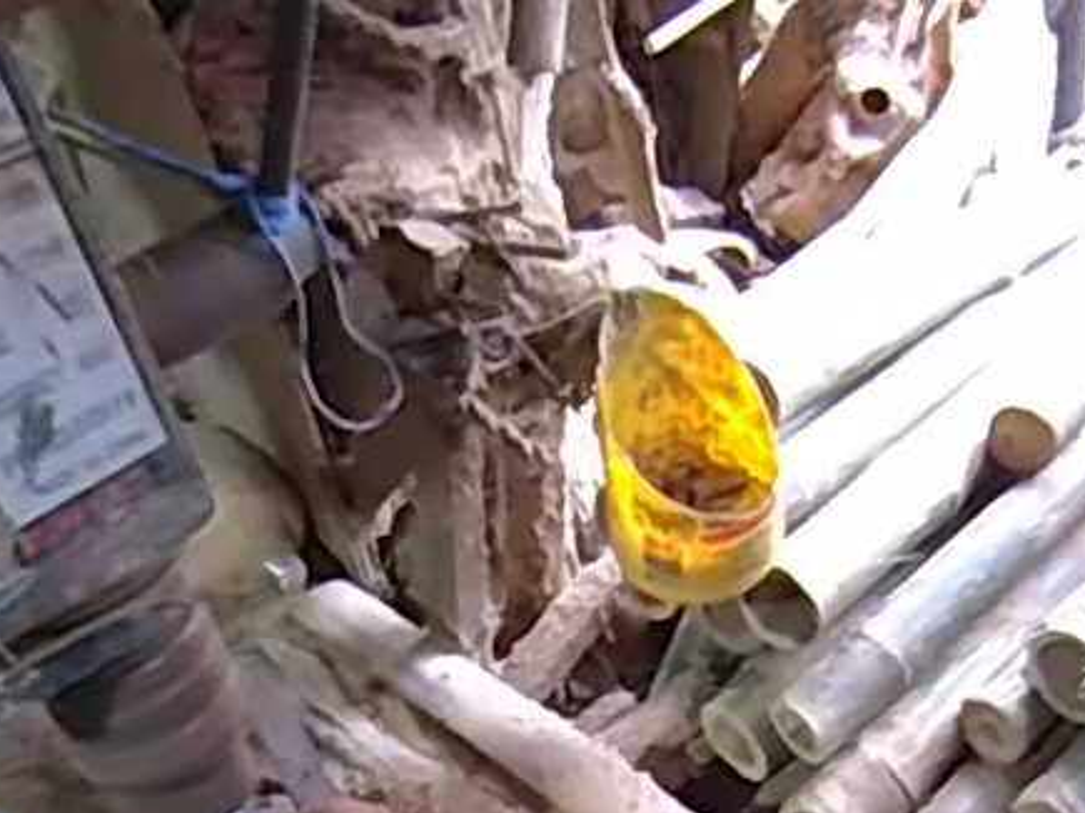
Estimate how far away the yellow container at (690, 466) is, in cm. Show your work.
Edge pixels: (669, 288), (700, 606)
Real size ≈ 16.6 cm
Apparent size = √((700 − 669)² + (606 − 288)²) = 320 px
Focal length ≈ 1490 px
Distance from the camera = focal length × real size / apparent size = 1490 × 16.6 / 320 = 77.3 cm
